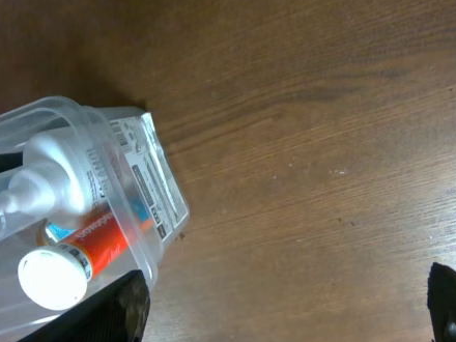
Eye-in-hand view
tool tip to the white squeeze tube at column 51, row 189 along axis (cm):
9.0
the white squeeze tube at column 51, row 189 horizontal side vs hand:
left
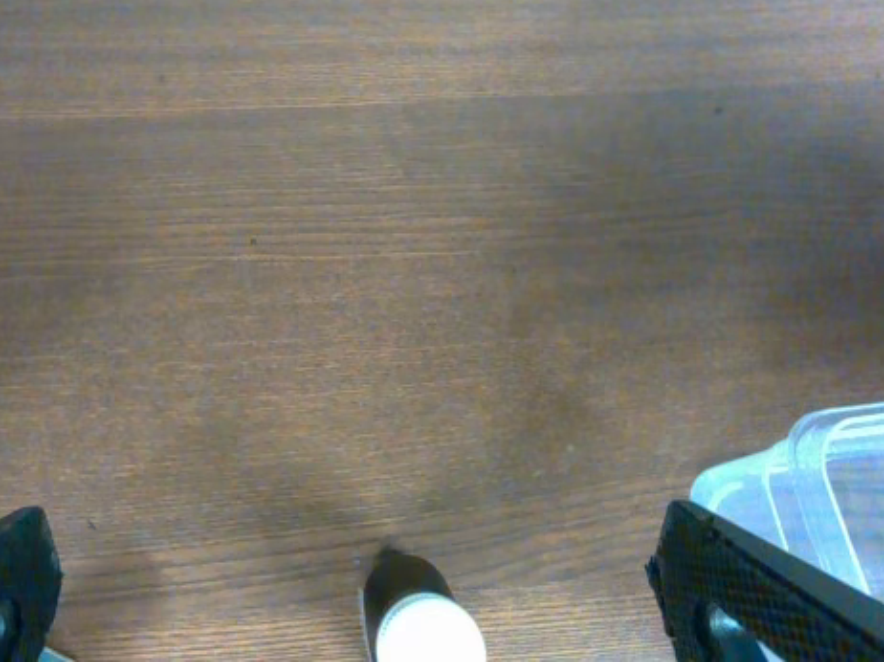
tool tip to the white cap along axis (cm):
4.9
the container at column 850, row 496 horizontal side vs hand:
right
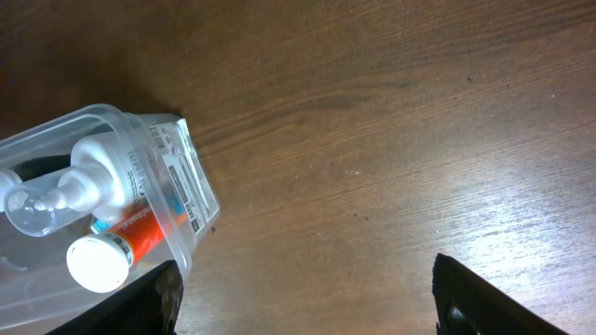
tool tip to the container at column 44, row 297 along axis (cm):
19.2
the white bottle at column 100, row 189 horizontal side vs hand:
left
